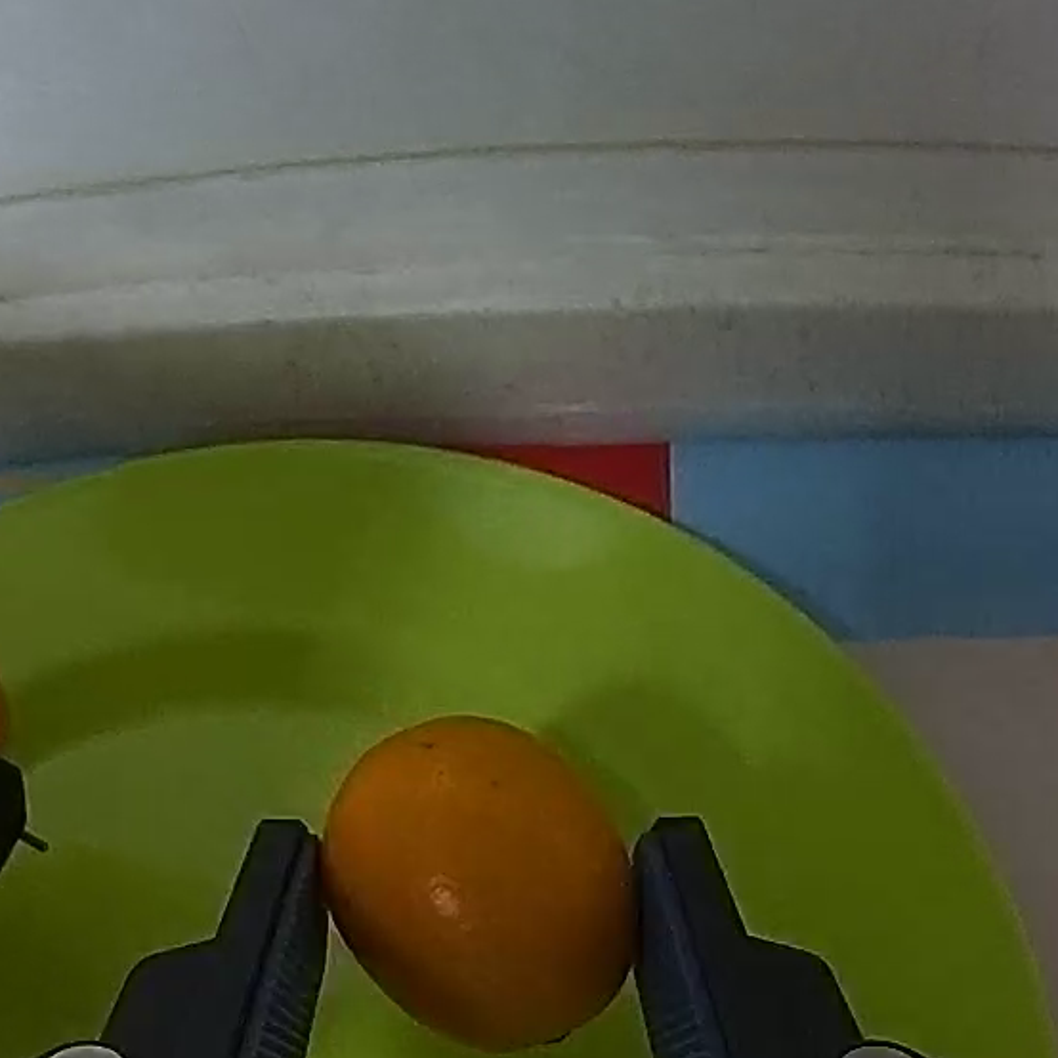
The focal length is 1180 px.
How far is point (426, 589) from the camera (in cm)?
17.7
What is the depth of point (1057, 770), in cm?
15.9
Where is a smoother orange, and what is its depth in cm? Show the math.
Location: (476, 873)
Edges: (369, 752), (593, 1013)
Size in the image = √((593 − 369)² + (1013 − 752)²) = 344 px
Real size ≈ 3.4 cm
Distance = focal length × real size ÷ size in the image = 1180 × 3.4 ÷ 344 = 11.7 cm
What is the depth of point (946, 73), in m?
0.15
